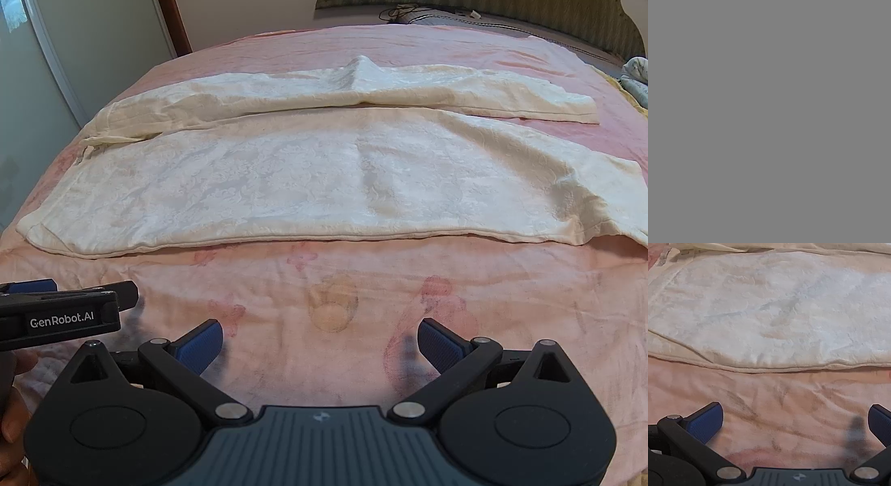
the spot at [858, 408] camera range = 7.6 inches
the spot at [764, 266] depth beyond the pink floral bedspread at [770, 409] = 5.2 inches
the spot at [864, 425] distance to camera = 7.2 inches
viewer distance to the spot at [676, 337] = 10.2 inches
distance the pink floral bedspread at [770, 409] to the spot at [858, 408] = 3.0 inches
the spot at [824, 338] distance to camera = 9.2 inches
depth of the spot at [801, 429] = 7.5 inches
